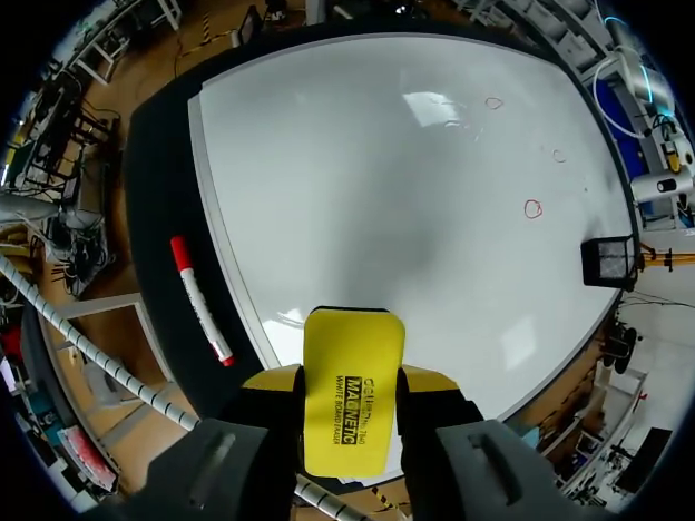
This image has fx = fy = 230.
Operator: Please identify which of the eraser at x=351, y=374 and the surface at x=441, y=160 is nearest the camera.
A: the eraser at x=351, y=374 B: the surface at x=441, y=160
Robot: A
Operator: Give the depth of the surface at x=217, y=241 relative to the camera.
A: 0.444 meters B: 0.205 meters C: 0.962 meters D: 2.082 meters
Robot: B
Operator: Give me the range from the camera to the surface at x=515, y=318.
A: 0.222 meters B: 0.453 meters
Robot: A
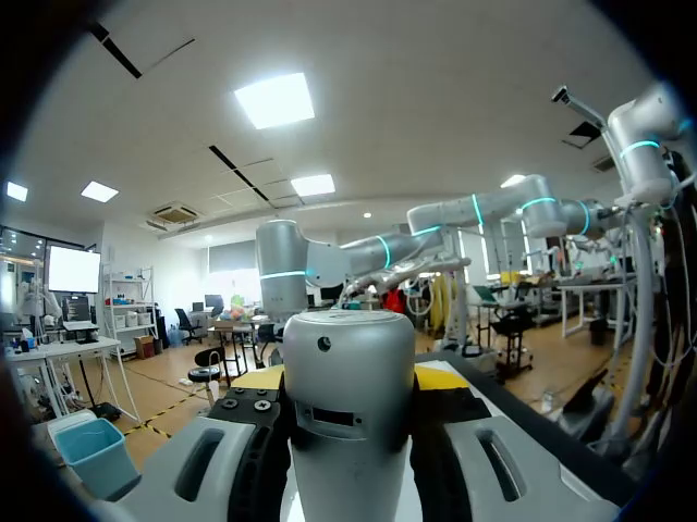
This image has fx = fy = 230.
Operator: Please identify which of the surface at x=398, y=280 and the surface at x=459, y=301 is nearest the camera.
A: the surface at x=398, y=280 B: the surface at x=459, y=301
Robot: A
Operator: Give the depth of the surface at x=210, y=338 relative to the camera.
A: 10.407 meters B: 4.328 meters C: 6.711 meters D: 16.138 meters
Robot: B
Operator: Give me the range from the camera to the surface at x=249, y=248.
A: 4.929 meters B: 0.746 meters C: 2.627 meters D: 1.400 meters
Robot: A
